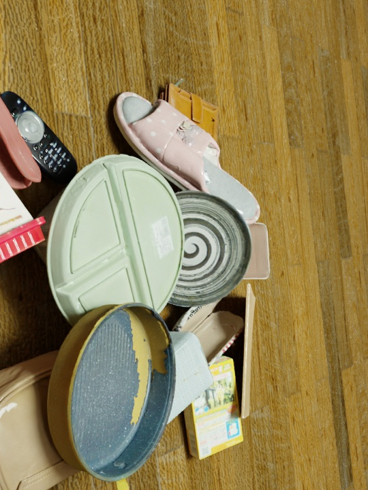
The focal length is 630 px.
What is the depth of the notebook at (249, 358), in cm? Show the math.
Edge pixels: (250, 284), (245, 418)
Actual size ~ 22.5 cm
Apparent size = sqrt((250 - 245)**2 + (418 - 284)**2) = 134 px
Distance = focal length * actual size / apparent size = 630 * 22.5 / 134 = 105.8 cm
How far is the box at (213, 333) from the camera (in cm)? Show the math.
Edge pixels: (242, 318), (205, 356)
Actual size ~ 8.3 cm
Apparent size = sqrt((242 - 205)**2 + (356 - 318)**2) = 53 px
Distance = focal length * actual size / apparent size = 630 * 8.3 / 53 = 98.7 cm
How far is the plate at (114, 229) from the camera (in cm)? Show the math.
Edge pixels: (111, 154), (111, 304)
Actual size ~ 18.4 cm
Apparent size = 304 - 154 = 150 px
Distance = focal length * actual size / apparent size = 630 * 18.4 / 150 = 77.3 cm
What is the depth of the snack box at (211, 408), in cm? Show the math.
Edge pixels: (212, 364), (223, 450)
Actual size ~ 13.5 cm
Apparent size = sqrt((223 - 212)**2 + (450 - 364)**2) = 87 px
Distance = focal length * actual size / apparent size = 630 * 13.5 / 87 = 97.8 cm
